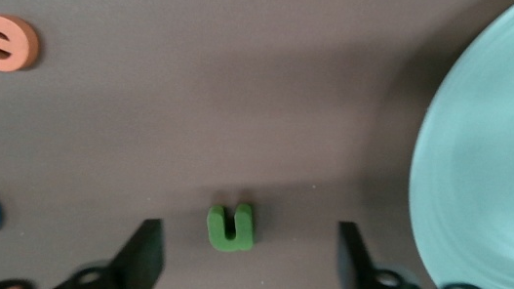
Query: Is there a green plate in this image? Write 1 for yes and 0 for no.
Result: 1
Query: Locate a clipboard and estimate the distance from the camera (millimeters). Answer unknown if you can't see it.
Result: unknown
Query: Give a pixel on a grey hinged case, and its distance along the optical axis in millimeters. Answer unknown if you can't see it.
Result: unknown
